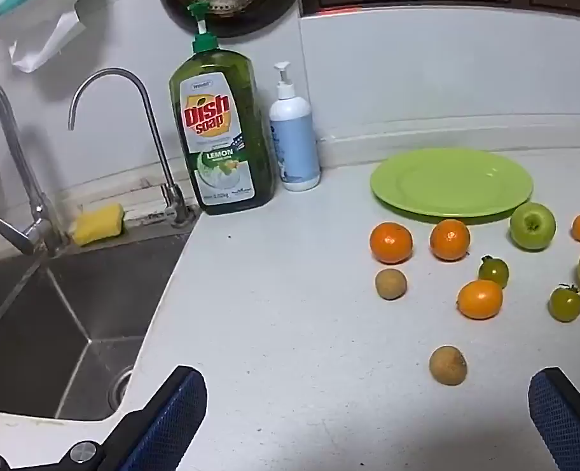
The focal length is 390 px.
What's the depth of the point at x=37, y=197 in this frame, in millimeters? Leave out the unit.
591

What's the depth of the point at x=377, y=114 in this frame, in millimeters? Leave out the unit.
597

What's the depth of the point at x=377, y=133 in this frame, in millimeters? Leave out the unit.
609

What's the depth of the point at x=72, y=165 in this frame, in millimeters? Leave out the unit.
661

